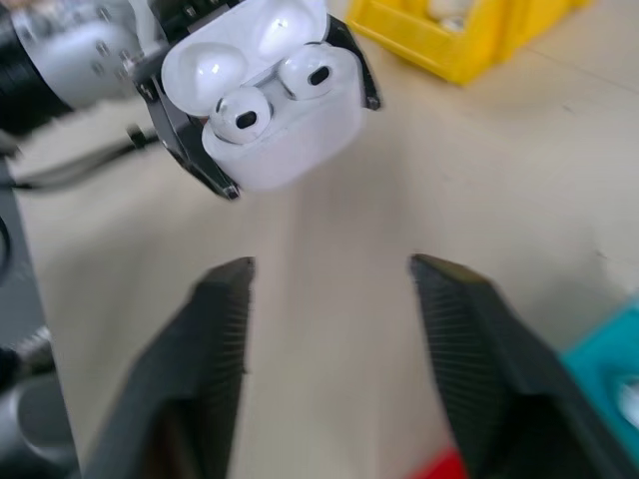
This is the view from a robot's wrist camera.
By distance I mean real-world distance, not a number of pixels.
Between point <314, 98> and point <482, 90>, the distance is 23 centimeters.
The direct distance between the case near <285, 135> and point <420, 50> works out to 23 centimeters.
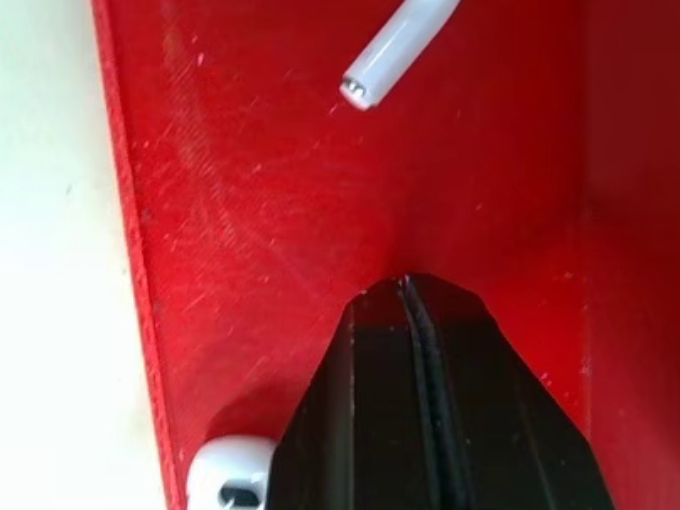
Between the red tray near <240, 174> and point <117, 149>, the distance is 2 centimeters.
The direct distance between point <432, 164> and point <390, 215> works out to 1 centimeter.
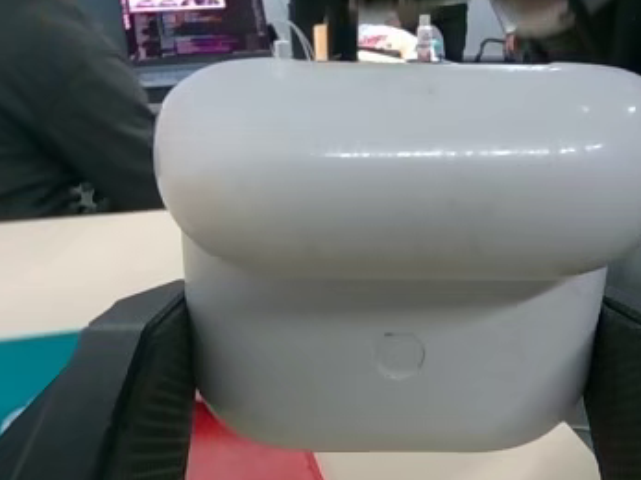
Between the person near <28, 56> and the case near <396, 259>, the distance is 90 centimeters.
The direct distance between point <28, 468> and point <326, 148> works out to 4 centimeters.
